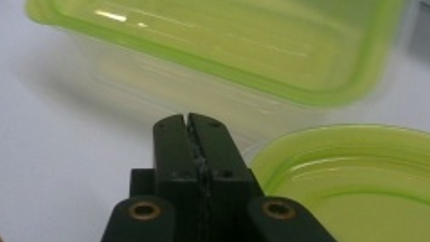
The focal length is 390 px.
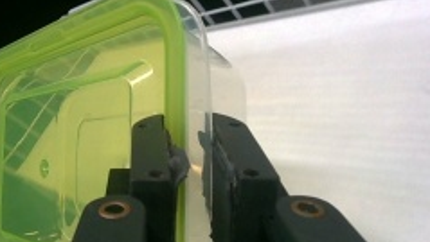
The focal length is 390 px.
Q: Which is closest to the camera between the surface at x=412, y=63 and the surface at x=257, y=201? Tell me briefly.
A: Looks like the surface at x=257, y=201.
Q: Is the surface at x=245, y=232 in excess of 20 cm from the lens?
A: no
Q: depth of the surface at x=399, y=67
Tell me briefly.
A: It's roughly 17.9 cm from the lens.
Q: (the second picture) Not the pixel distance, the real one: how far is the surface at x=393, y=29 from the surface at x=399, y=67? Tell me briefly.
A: Looks like 2.3 cm.
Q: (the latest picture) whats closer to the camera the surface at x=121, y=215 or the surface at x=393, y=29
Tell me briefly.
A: The nearer one is the surface at x=121, y=215.
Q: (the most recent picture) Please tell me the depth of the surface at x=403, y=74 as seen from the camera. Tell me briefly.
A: Estimated at 17.6 cm.
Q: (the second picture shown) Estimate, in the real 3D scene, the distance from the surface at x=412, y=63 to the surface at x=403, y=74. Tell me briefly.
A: About 0.6 cm.
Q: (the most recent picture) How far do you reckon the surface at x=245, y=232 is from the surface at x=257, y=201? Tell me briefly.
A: roughly 0.7 cm
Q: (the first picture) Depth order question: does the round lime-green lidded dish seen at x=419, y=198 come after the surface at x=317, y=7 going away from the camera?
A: no
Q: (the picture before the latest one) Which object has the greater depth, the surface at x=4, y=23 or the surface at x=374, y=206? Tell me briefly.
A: The surface at x=4, y=23, it's more distant.
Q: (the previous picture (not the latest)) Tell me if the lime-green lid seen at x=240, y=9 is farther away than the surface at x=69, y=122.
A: yes
